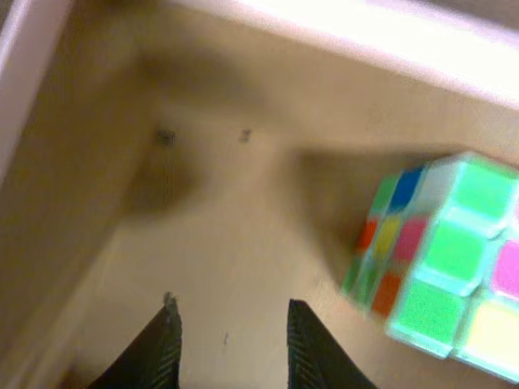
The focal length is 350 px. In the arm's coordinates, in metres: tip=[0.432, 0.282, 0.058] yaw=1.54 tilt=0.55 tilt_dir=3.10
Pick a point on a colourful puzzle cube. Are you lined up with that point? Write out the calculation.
Colourful puzzle cube: at (461, 271)
Spot straight below the gripper: (223, 288)
Offset right in the image ≈ 0.069 m
Offset up in the image ≈ 0.013 m
Image right, in the arm's axes = (cos(yaw), sin(yaw)) = (cos(1.54), sin(1.54)) = (0.031, 1.000)
Image up, in the arm's axes = (-sin(yaw), cos(yaw)) = (-1.000, 0.031)
Move = offset right · image right + offset up · image up = 0.069 · (0.031, 1.000) + 0.013 · (-1.000, 0.031) = (-0.011, 0.069) m
Target = tip + move = (0.432, 0.282) + (-0.011, 0.069) = (0.421, 0.351) m
Distance to move = √((-0.011)² + 0.069²) = 0.070 m
Lined up (within 0.02 m)? 0.070 ≥ 0.02, so no
